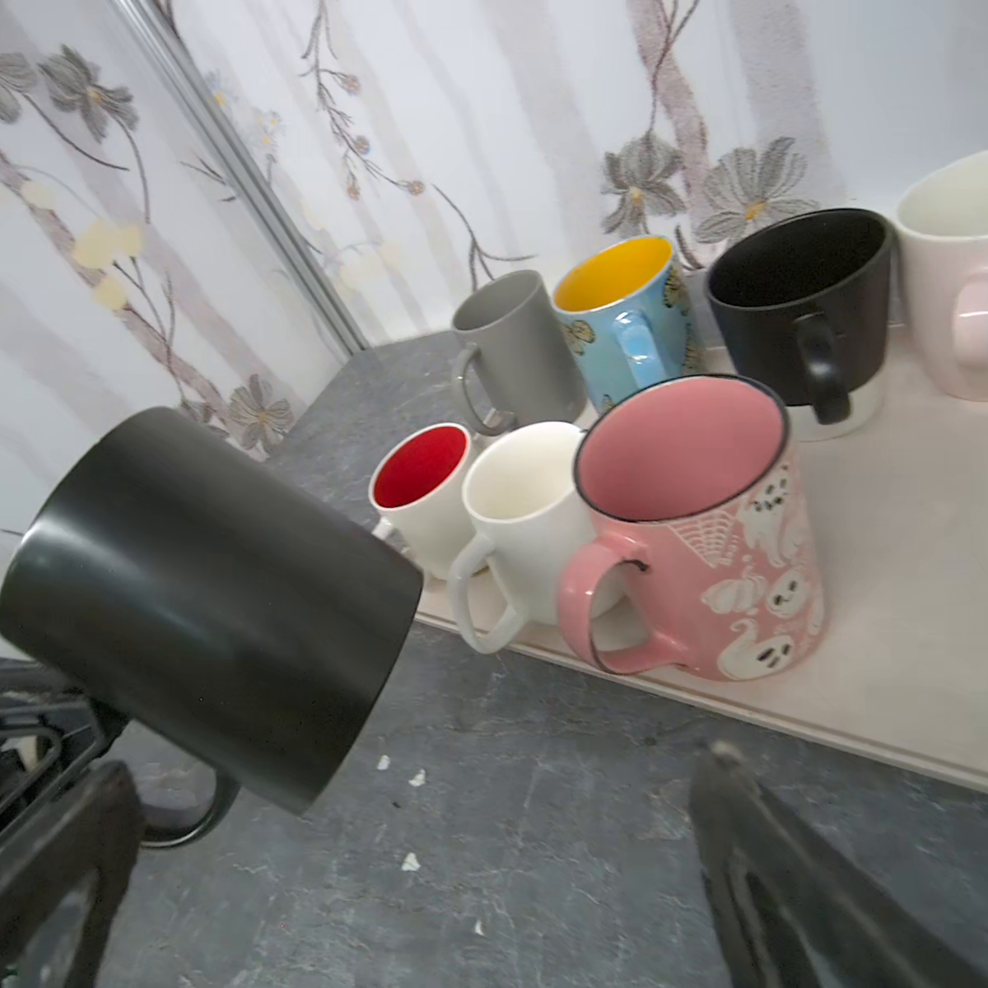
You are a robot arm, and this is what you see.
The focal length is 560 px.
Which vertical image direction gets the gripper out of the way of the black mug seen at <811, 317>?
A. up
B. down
B
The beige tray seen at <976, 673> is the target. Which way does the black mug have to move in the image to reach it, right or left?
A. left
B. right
B
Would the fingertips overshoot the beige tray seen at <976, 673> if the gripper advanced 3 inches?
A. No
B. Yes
A
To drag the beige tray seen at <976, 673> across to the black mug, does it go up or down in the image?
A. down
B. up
B
